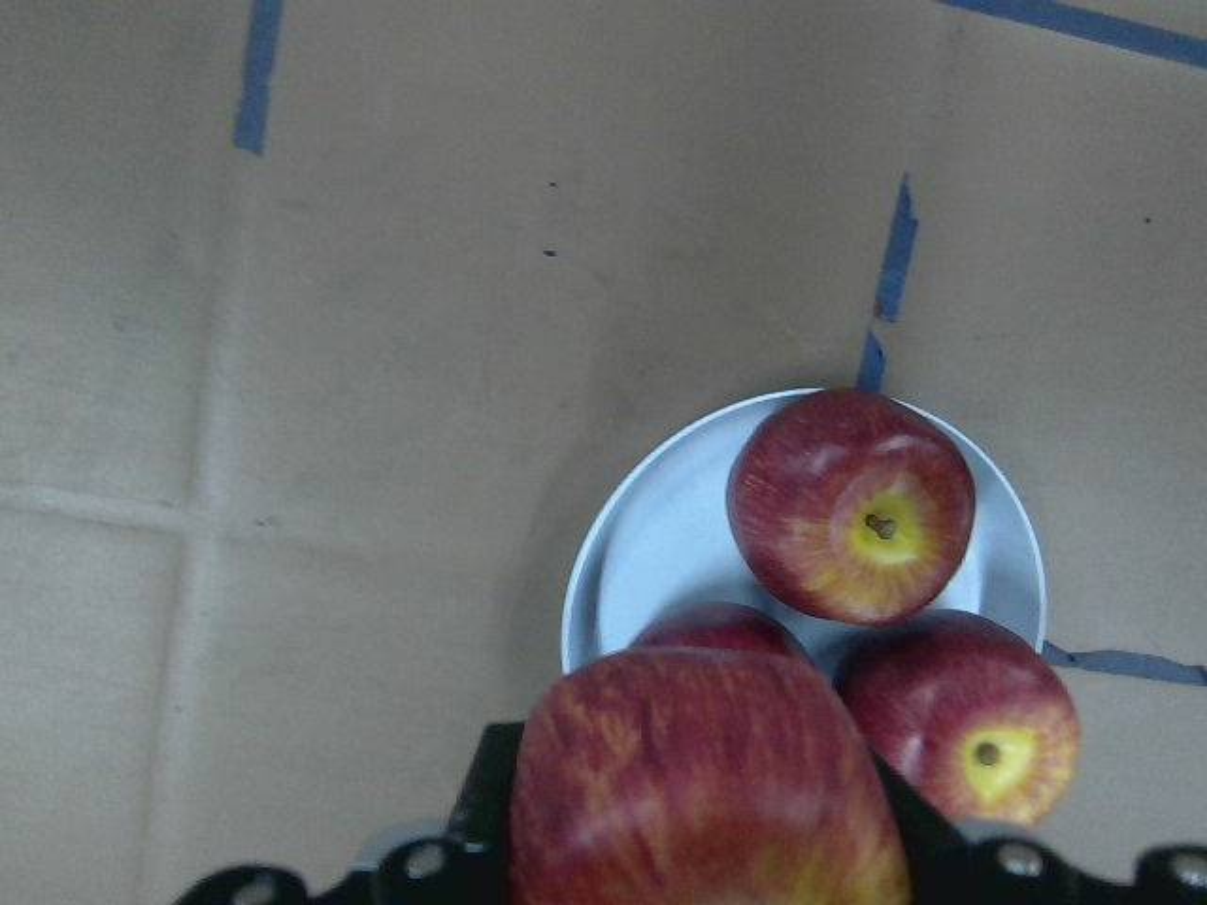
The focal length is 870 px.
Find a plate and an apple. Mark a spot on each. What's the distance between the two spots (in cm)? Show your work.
Plate: pixel (651, 547), depth ≈ 32.9 cm
Apple: pixel (708, 794), depth ≈ 11.2 cm
Difference across the image ≈ 0.7 cm
Depth difference = 32.9 - 11.2 = 21.7 cm
Straight-line distance = sqrt(difference across the image^2 + depth difference^2) = sqrt(0.7^2 + 21.7^2) = 21.7 cm
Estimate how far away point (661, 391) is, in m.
0.326
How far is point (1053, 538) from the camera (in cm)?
34.9
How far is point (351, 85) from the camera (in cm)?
30.0
